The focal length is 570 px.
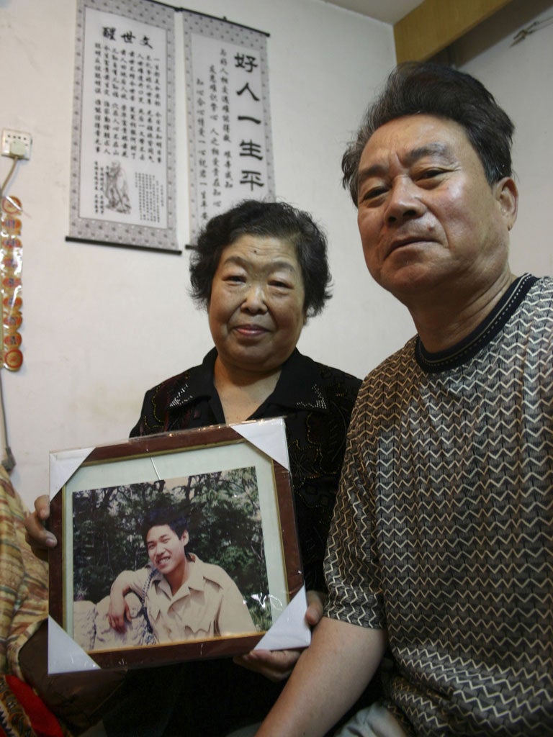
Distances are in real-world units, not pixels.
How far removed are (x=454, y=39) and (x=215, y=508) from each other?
2.42 meters

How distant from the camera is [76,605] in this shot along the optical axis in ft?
3.19

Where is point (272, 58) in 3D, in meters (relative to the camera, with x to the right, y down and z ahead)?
(-0.02, -1.40, 2.56)

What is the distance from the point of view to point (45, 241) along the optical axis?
1.98 meters

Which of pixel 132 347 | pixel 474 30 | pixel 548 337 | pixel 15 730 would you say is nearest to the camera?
pixel 548 337

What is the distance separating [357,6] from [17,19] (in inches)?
63.2

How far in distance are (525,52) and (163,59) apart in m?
1.49

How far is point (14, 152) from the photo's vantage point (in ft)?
6.34

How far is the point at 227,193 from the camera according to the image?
2342 millimetres

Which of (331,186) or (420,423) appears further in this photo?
(331,186)

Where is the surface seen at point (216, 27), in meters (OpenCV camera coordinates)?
(-0.26, -1.45, 2.41)

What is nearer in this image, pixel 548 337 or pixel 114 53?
pixel 548 337

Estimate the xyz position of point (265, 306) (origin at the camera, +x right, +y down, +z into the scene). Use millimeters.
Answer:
(-26, -146, 1326)

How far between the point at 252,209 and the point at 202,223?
855 millimetres

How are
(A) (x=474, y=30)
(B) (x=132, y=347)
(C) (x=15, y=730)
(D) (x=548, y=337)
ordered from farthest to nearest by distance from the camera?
(A) (x=474, y=30) → (B) (x=132, y=347) → (C) (x=15, y=730) → (D) (x=548, y=337)

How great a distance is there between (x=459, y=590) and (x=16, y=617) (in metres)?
1.01

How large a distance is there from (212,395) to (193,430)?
14.8 inches

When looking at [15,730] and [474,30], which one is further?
[474,30]

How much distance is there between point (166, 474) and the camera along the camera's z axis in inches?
39.4

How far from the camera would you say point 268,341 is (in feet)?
4.41

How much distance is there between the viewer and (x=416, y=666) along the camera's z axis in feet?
2.98

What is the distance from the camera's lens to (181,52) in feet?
7.67

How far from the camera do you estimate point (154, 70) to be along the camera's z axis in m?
2.26
